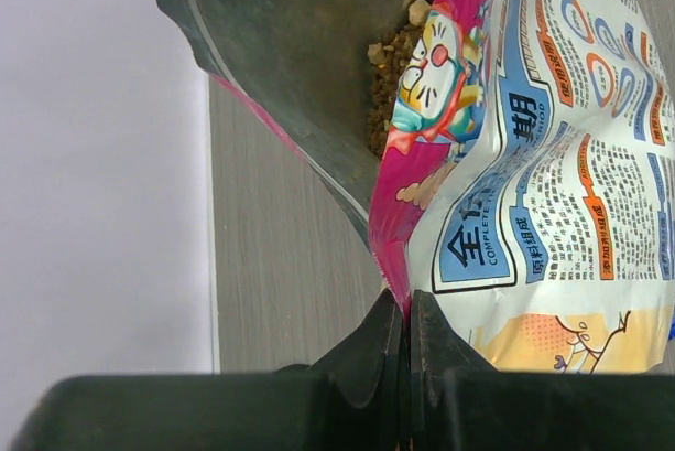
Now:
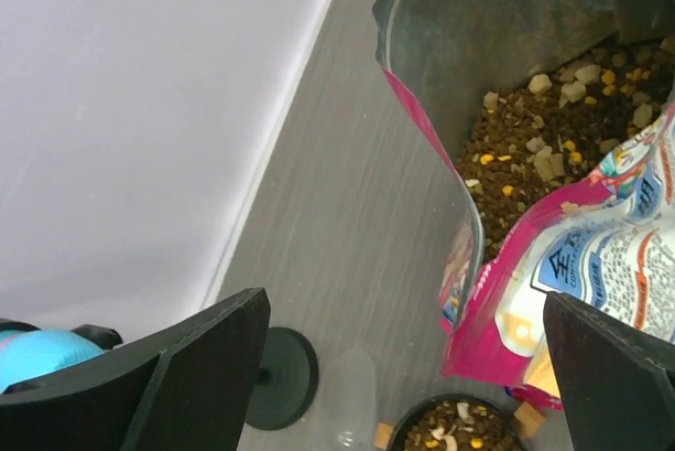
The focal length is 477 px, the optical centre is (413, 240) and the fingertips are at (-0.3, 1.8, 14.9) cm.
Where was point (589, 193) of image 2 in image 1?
[415, 162]
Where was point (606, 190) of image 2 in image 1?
[436, 145]
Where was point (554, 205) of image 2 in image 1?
[392, 202]
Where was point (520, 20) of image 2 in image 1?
out of view
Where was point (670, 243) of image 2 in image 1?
[617, 140]
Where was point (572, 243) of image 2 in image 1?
[473, 212]
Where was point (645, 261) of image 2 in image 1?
[593, 178]
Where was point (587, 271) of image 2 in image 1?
[511, 233]
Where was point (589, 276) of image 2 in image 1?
[515, 238]
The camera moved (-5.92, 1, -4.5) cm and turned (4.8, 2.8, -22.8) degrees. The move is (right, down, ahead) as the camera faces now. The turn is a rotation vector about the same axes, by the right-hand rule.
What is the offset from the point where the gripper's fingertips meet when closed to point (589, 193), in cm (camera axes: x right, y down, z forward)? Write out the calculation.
In image 1: (415, 162)
Lens distortion: small
With the camera's turn undone = (415, 162) rotated by (-4.8, -2.8, 22.8) degrees = (414, 204)
Shift in x = 414 - 589 = -175 px
Pixels from centre = 414 - 413 = 1 px
Depth = (focal length * move right - pixels from centre * move ahead) / shift = (477 * (-5.92) - 1 * (-4.5)) / (-175) = (-2823.84 - (-4.5)) / (-175) = -2819.34 / (-175) = 16.1 cm
Right of the camera = (x - centre x) * depth / focal length = (589 - 413) * 16.1 / 477 = 5.9 cm
Down from the camera = (y - centre y) * depth / focal length = (193 - 240) * 16.1 / 477 = -1.6 cm
From the fingertips = (right, down, depth) - fingertips = (5.9, -1.6, 16.1) - (-0.3, 1.8, 14.9) = (6.2, -3.4, 1.2) cm
Is that point where the fingertips would close? no
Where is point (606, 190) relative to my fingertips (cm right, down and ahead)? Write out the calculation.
In image 1: (436, 145)
Lens distortion: small
With the camera's turn undone = (436, 145) rotated by (-4.8, -2.8, 22.8) degrees = (440, 197)
Shift in x = 440 - 606 = -166 px
Pixels from centre = 440 - 413 = 27 px
Depth = (focal length * move right - pixels from centre * move ahead) / shift = (477 * (-5.92) - 27 * (-4.5)) / (-166) = (-2823.84 - (-121.5)) / (-166) = -2702.34 / (-166) = 16.3 cm
Right of the camera = (x - centre x) * depth / focal length = (606 - 413) * 16.3 / 477 = 6.6 cm
Down from the camera = (y - centre y) * depth / focal length = (190 - 240) * 16.3 / 477 = -1.7 cm
From the fingertips = (right, down, depth) - fingertips = (6.6, -1.7, 16.3) - (-0.3, 1.8, 14.9) = (6.9, -3.5, 1.4) cm
Is that point where the fingertips would close? no
